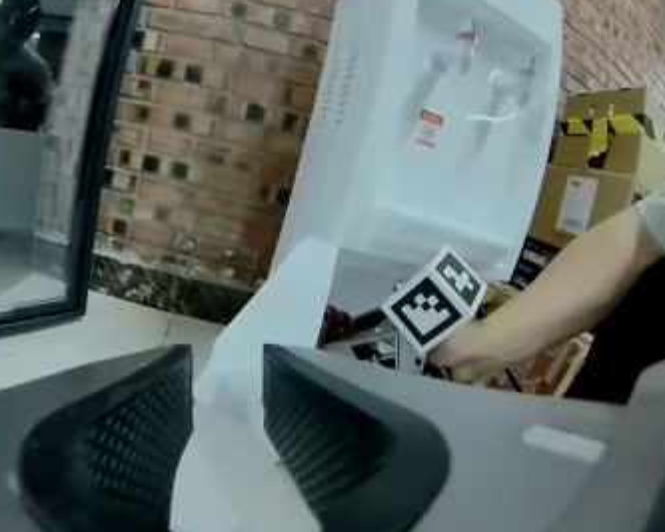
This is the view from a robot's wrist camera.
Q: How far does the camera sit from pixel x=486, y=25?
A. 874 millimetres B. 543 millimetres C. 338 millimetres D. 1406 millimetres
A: C.
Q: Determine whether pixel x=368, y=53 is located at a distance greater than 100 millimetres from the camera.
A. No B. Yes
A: B.
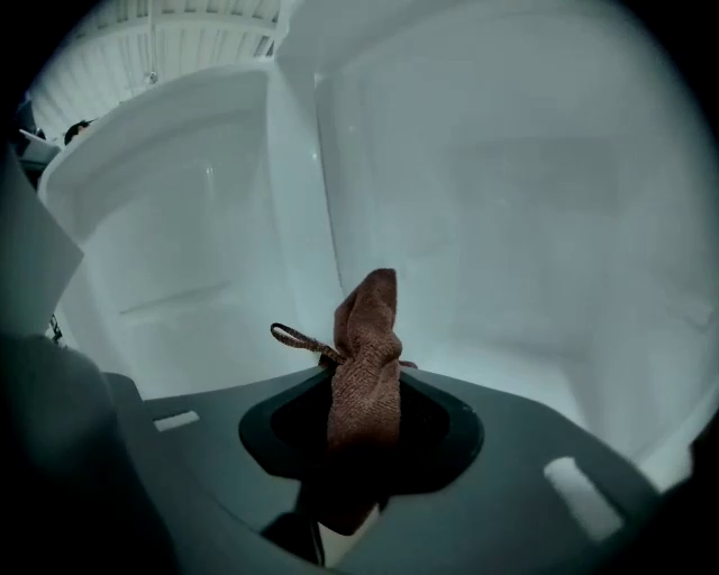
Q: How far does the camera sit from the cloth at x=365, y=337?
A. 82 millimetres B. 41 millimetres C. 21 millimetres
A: A.
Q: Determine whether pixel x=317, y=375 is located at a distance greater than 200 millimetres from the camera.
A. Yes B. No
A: B.
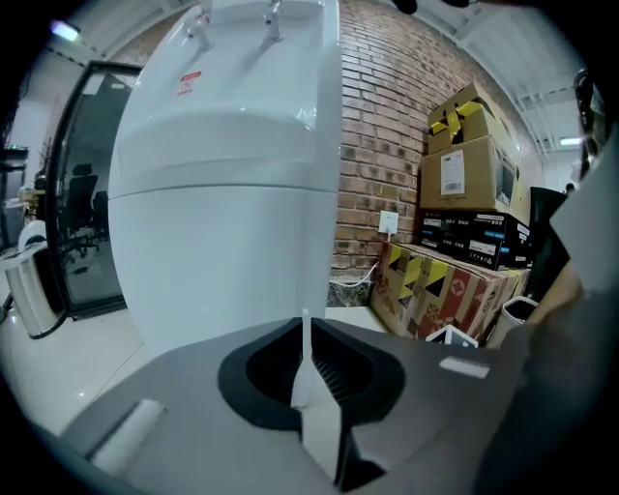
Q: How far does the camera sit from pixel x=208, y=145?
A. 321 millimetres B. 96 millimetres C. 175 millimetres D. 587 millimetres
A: B.
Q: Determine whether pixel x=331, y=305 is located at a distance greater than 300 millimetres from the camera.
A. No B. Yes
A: B.
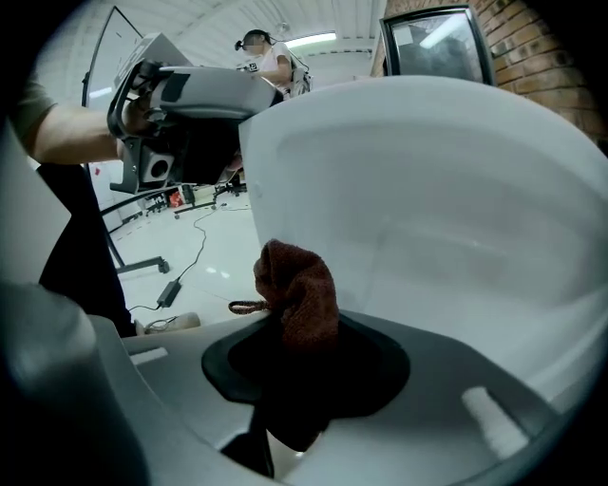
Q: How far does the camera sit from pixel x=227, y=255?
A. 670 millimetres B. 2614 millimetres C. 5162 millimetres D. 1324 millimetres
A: A.
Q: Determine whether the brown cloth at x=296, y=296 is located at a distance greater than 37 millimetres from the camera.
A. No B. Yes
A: B.
